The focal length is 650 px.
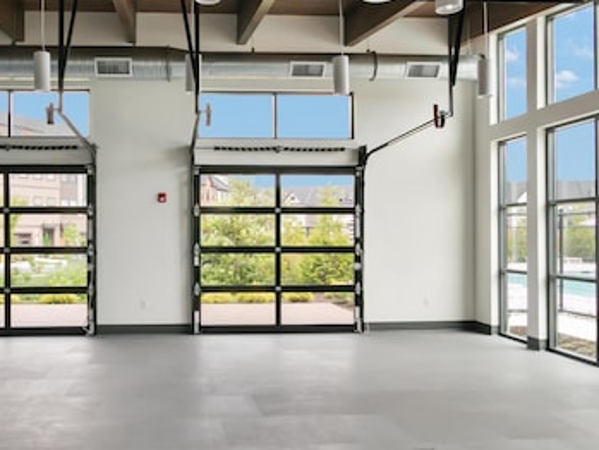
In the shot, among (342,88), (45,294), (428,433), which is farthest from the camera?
(45,294)

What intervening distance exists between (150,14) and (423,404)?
6.92 metres

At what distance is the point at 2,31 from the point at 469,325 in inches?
343

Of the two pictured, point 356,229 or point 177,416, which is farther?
point 356,229

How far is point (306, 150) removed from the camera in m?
10.6

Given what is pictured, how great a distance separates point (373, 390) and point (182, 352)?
9.42ft

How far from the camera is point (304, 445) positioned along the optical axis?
5.06m

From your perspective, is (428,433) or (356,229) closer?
(428,433)

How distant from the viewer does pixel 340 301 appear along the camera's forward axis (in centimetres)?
1084

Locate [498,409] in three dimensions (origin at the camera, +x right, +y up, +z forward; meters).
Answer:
(1.80, -1.70, 6.39)

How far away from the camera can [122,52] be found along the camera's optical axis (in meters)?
8.82

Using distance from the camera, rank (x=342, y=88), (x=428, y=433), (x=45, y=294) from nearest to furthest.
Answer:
(x=428, y=433) < (x=342, y=88) < (x=45, y=294)

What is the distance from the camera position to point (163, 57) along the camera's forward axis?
8994 mm

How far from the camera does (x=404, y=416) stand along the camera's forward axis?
6024mm

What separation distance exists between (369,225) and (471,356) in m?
2.76

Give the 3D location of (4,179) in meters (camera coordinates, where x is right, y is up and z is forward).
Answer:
(-4.67, 0.72, 9.69)

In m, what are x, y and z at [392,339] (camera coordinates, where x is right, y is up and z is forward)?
(1.35, -1.72, 10.17)

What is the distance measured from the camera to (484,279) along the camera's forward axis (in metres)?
11.0

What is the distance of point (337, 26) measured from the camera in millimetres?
10397

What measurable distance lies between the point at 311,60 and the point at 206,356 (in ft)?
14.3

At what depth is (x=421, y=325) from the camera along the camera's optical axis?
36.3ft

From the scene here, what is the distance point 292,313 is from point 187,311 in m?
1.72
